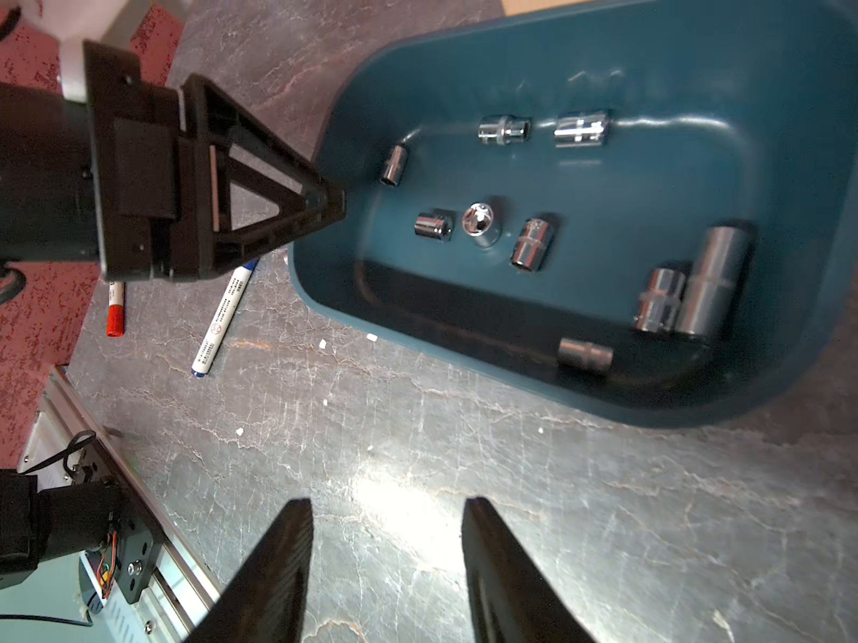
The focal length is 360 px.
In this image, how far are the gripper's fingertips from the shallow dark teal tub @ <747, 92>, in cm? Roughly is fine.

23 centimetres

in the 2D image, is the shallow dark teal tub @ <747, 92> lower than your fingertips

no

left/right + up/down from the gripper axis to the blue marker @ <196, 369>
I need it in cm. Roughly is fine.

left: 19 centimetres and down: 12 centimetres

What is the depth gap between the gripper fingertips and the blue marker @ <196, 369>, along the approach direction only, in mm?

238 millimetres

